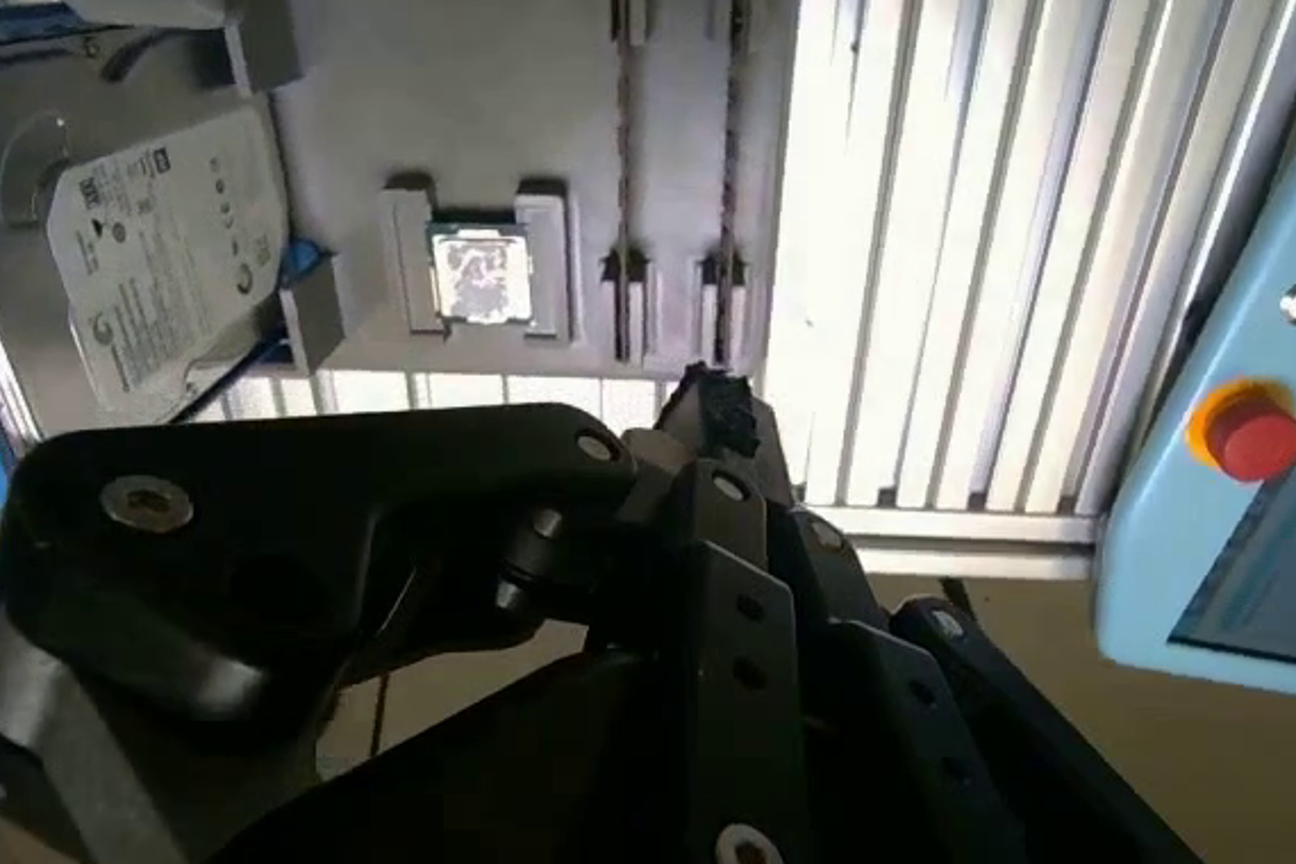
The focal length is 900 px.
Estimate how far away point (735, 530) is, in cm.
10.7
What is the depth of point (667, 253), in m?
0.327
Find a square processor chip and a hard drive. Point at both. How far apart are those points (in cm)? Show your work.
Square processor chip: at (476, 276), depth ~ 32.1 cm
Hard drive: at (155, 239), depth ~ 24.2 cm
Offset across the image ~ 6.9 cm
Depth offset = 32.1 - 24.2 = 7.9 cm
Distance = sqrt(offset across the image**2 + depth offset**2) = sqrt(6.9**2 + 7.9**2) = 10.5 cm
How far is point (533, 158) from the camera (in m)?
0.310
